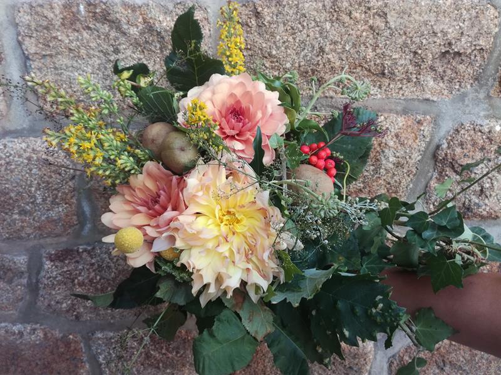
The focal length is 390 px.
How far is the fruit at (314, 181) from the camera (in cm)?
49.0
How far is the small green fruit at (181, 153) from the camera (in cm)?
48.5
